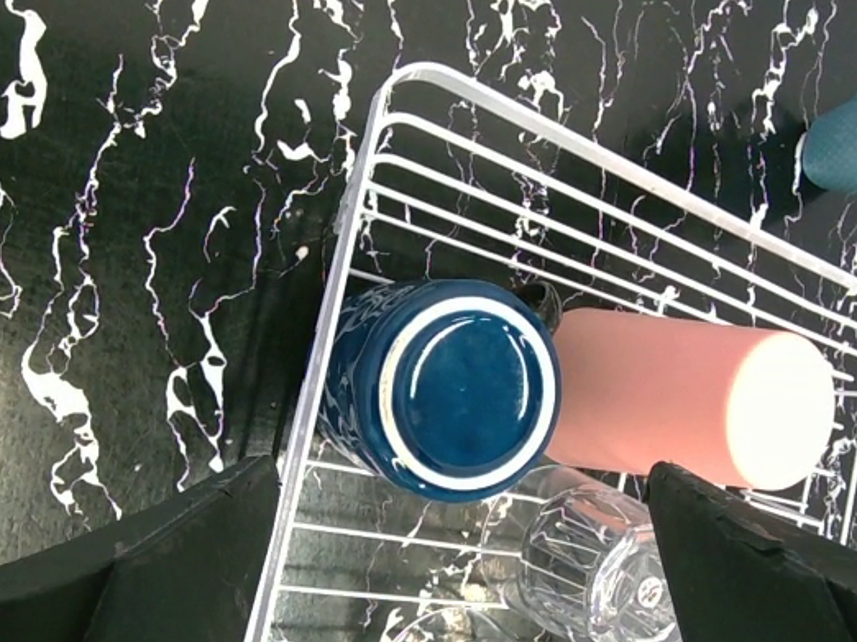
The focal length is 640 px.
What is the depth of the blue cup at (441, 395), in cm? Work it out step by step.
Real span ≈ 7.6 cm
Edge pixels: (425, 494), (460, 282)
Span in the image = √((460 - 425)² + (494 - 282)²) = 215 px
Depth = focal length · real span / span in the image = 640 · 7.6 / 215 = 22.6 cm
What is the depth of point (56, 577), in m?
0.076
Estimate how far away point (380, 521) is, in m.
0.331
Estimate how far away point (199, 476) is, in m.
0.291
